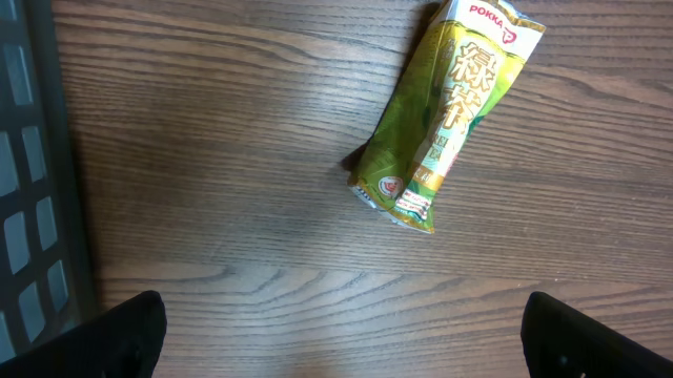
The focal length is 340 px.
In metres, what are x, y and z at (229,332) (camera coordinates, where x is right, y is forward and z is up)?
(-0.084, 0.265, -0.111)

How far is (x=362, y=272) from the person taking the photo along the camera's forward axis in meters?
0.26

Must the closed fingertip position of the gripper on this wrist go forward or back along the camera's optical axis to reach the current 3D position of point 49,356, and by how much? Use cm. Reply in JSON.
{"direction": "back", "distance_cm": 3.4}

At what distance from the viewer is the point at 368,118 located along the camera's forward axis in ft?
0.75

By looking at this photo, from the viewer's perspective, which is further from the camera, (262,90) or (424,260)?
(424,260)

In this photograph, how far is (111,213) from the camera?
0.23m

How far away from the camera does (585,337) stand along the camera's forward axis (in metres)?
0.07

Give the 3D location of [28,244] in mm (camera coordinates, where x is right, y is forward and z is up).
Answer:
(-147, 160, -26)

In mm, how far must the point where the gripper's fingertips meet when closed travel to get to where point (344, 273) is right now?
168

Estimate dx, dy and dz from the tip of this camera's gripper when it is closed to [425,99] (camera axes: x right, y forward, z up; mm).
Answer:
(50, 96, 85)

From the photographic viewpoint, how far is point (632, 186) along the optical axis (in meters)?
0.27

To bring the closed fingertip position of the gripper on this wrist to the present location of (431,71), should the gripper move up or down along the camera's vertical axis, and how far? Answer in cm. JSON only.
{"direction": "up", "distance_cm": 9.9}

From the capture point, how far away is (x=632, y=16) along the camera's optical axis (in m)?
0.23

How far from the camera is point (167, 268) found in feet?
0.80

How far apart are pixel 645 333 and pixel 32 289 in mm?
461

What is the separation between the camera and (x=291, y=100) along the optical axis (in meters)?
0.22

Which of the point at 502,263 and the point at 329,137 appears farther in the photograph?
the point at 502,263

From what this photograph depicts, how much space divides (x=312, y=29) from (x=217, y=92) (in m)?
0.07

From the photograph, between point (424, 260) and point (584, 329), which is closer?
point (584, 329)

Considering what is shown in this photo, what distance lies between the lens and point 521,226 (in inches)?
10.41

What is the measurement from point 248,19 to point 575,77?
0.730ft

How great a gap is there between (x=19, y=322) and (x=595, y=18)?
0.37 meters

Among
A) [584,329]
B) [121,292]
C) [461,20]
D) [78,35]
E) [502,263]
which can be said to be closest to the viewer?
[584,329]

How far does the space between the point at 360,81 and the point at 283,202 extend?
0.10 m

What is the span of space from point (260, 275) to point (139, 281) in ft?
0.28

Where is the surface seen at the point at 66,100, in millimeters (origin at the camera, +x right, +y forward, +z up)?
(-166, 207, 55)

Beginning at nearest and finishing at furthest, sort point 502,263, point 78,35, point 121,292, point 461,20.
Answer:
point 461,20, point 78,35, point 121,292, point 502,263
